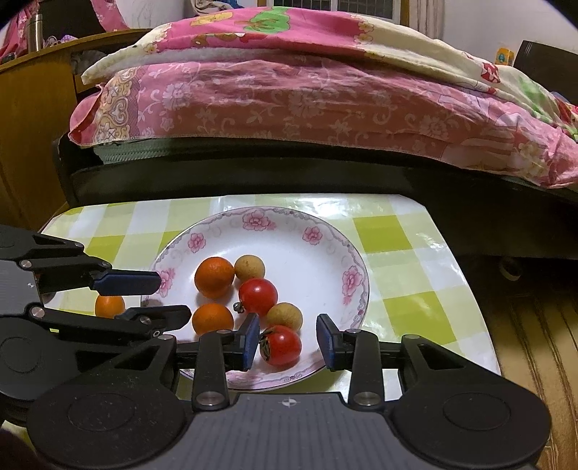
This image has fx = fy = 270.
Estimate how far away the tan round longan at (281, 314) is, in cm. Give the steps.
True span: about 2.6 cm
Edge pixels: (267, 312), (303, 319)
Span in pixels = sqrt((303 - 267)^2 + (319 - 312)^2) = 37 px
Depth = focal length * true span / span in pixels = 270 * 2.6 / 37 = 19.0 cm
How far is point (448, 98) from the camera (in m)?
0.257
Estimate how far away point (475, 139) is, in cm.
27.1
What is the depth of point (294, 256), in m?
0.253
